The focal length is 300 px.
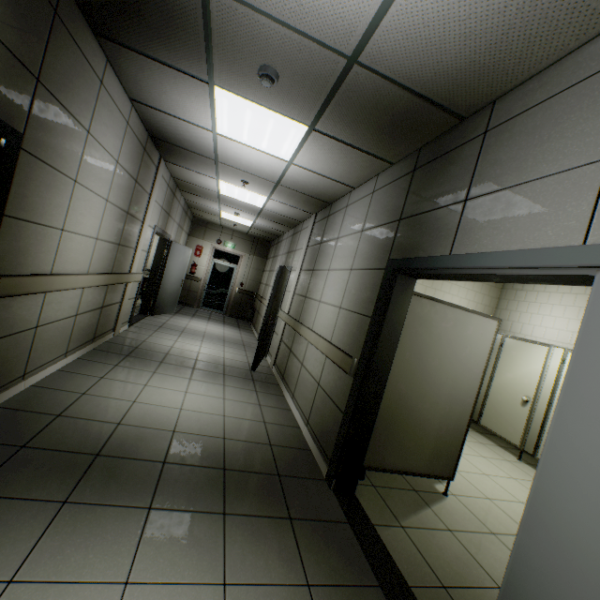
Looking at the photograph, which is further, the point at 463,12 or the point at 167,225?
the point at 167,225

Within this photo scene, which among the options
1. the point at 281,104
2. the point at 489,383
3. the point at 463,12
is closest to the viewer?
the point at 463,12

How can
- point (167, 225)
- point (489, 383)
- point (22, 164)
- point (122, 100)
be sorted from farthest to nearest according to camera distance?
point (167, 225)
point (489, 383)
point (122, 100)
point (22, 164)

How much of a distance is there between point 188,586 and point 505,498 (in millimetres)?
3656

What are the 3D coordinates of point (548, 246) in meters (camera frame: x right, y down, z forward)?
(1.22, -0.26, 1.46)

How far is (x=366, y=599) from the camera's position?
180 centimetres

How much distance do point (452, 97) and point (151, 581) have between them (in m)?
3.50

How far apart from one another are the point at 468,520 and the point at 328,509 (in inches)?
58.2

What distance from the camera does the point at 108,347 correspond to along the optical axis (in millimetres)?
4762

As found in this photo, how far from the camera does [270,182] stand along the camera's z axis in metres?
4.98

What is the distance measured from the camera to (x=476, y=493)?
11.3ft

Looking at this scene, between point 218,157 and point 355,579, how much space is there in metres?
4.99

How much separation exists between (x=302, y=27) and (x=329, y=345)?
9.34ft

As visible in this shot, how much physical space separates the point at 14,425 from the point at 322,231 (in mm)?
4546

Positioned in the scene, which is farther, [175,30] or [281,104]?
[281,104]

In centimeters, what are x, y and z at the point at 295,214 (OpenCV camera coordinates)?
(-9, -188, 656)

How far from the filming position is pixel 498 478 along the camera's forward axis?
157 inches

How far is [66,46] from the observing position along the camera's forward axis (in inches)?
89.8

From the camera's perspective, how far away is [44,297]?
2916 mm

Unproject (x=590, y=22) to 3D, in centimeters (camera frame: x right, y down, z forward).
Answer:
(139, -134, 144)

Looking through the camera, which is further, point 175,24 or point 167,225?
point 167,225

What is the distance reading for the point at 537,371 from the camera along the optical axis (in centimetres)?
498

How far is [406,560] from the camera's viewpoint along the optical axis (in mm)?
2182
